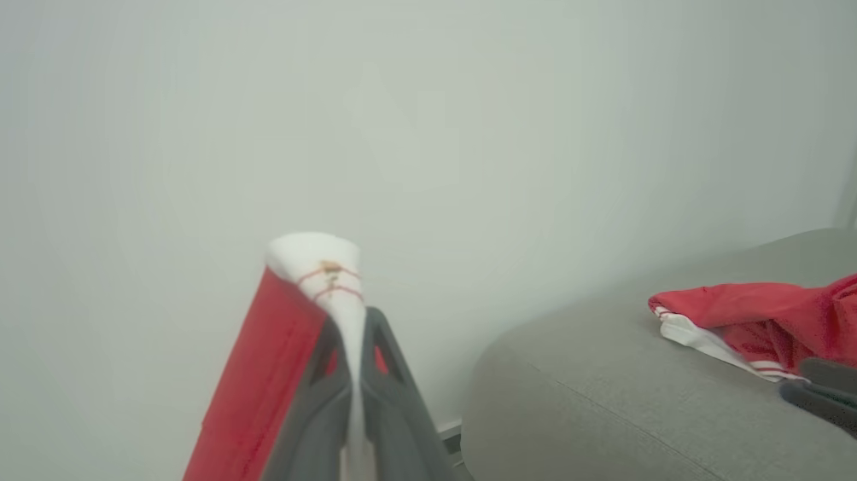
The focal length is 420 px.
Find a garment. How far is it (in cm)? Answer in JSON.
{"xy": [762, 325], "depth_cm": 40.9}
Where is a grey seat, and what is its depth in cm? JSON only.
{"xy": [645, 455], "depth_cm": 39.2}
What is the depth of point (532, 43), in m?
0.593
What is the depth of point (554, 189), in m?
0.717
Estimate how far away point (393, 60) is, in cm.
52.3
